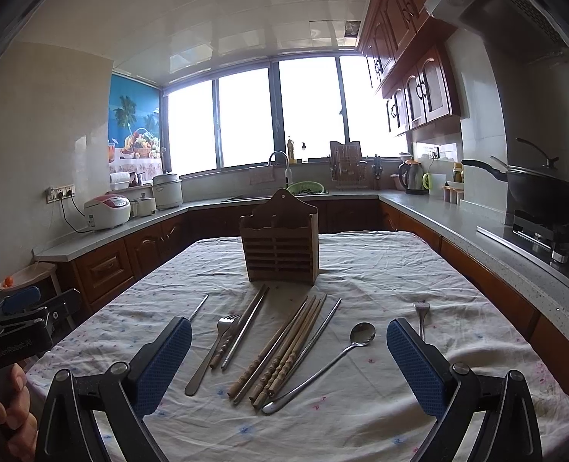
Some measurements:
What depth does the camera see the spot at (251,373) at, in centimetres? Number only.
23.5

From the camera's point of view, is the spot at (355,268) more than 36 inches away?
No.

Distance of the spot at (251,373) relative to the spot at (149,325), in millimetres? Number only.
220

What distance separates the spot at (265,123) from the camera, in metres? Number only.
2.249

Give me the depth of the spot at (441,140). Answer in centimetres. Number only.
139.4

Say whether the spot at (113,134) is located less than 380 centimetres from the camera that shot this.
Yes.

